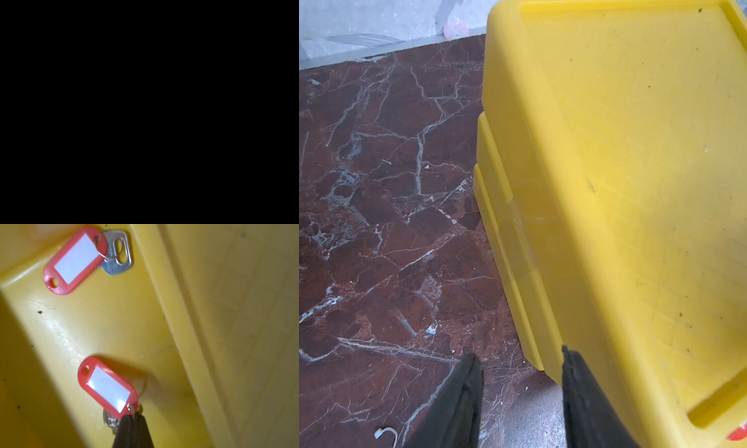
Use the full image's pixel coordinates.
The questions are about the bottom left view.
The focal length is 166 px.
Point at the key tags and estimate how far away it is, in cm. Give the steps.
Position in the image: (77, 261)
Opposite edges: (48, 288), (102, 234)
Apparent size = sqrt((102 - 48)**2 + (288 - 234)**2) = 76 px
True size ~ 4.9 cm
Depth = focal length * true size / apparent size = 166 * 4.9 / 76 = 10.7 cm
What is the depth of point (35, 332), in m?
0.12
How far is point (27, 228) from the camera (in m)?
0.08
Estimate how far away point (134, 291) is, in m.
0.11
